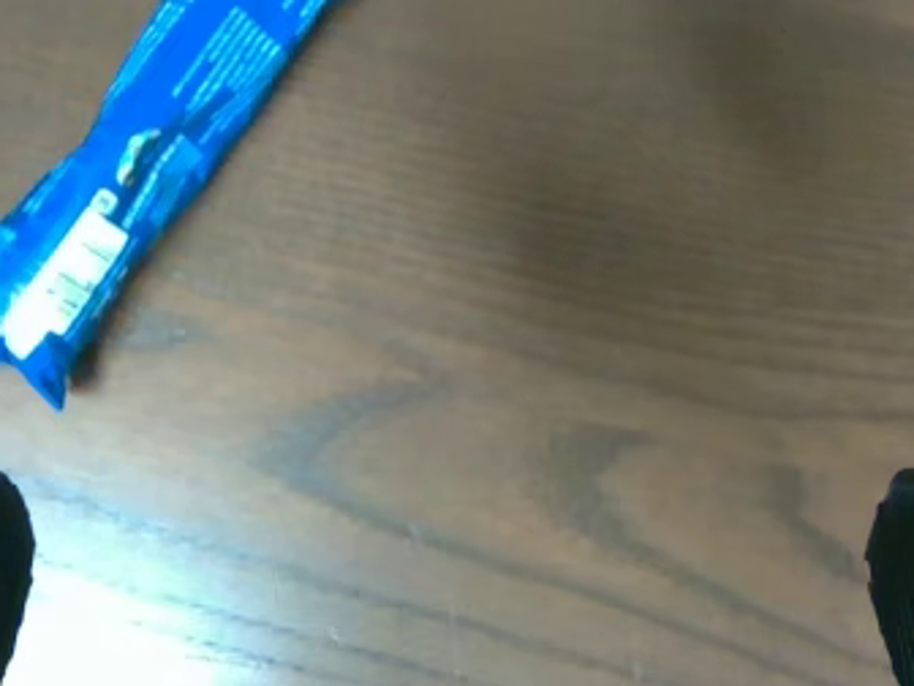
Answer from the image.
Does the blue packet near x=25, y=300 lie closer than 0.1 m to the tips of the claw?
Nope.
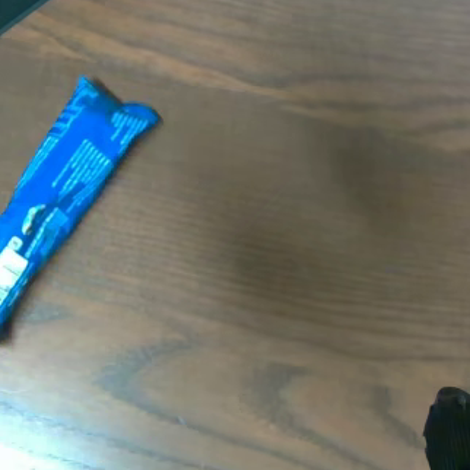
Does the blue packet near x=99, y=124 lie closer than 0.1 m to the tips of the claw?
Nope.
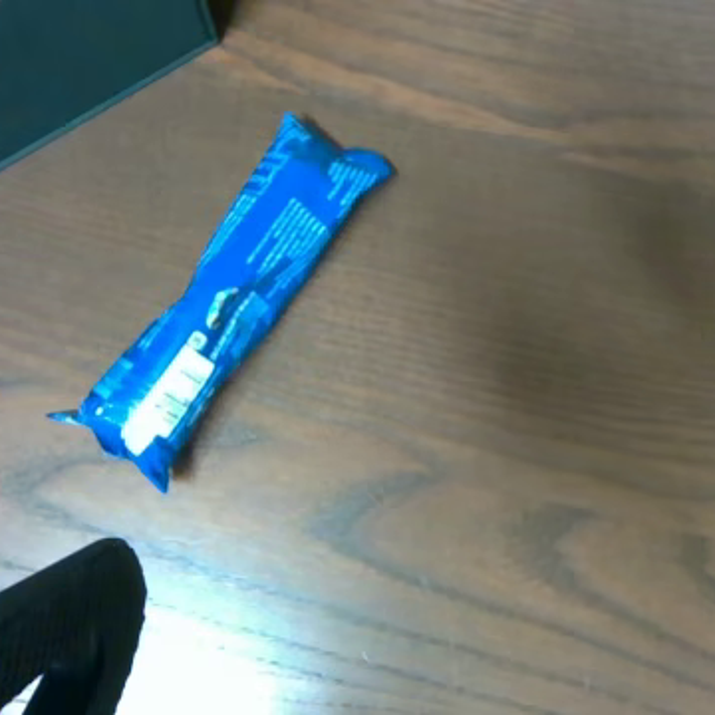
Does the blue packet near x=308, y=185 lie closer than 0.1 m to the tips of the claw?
Nope.
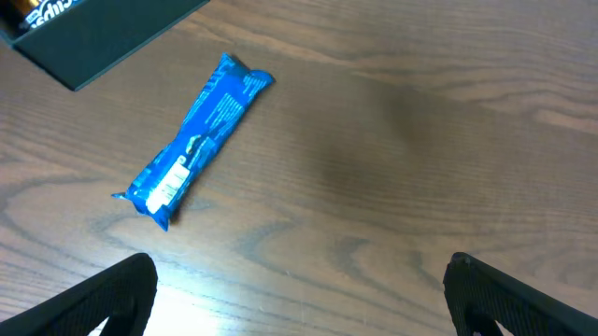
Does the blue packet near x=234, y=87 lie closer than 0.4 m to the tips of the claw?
Yep.
